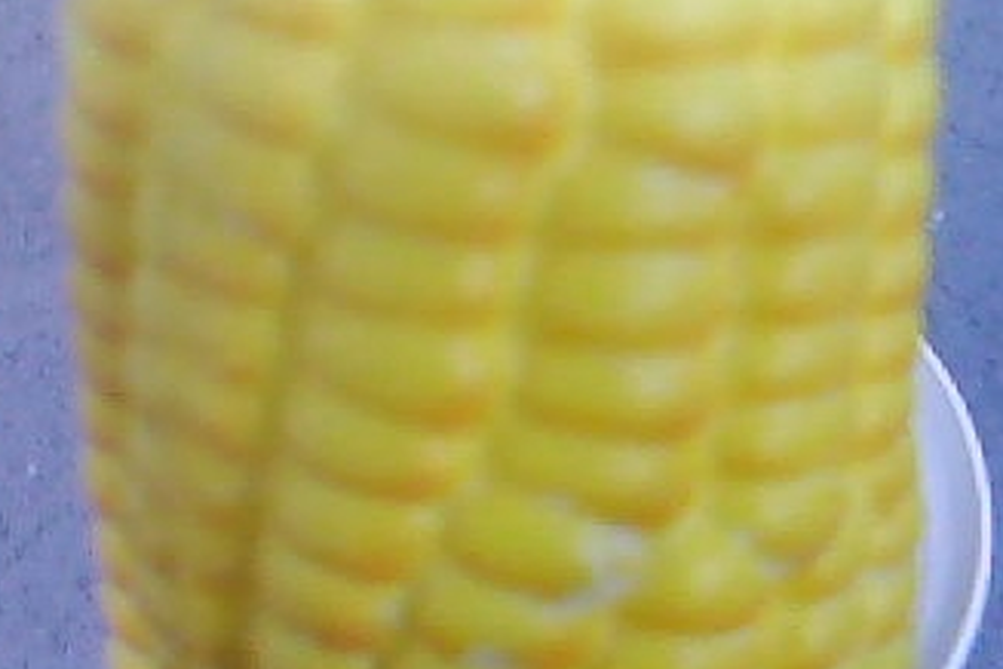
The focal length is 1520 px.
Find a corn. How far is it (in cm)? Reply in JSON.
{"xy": [498, 124], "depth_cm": 7.1}
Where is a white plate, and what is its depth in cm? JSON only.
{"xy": [955, 578], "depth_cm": 41.4}
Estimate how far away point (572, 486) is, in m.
0.077
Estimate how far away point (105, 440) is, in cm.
8.6
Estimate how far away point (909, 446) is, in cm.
8.8
